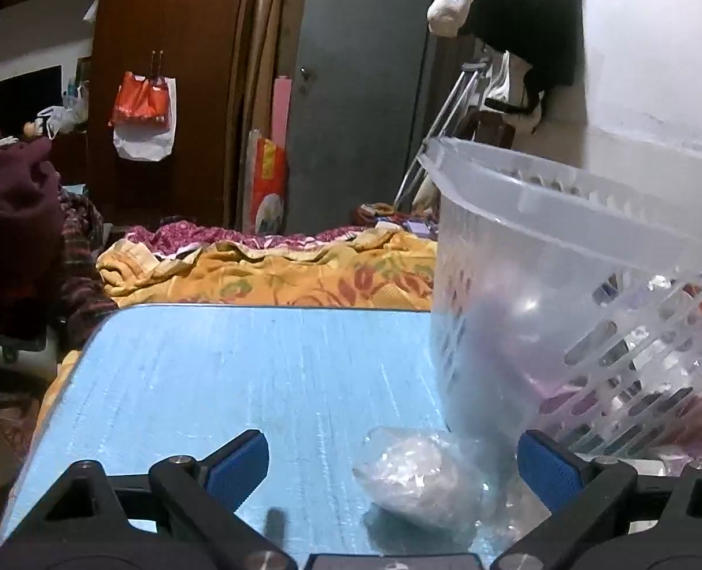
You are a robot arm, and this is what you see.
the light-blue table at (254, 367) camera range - 236 mm
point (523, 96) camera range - 1163 mm
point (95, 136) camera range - 1890 mm
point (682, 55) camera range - 683 mm
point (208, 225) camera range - 2222 mm
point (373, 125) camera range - 2501 mm
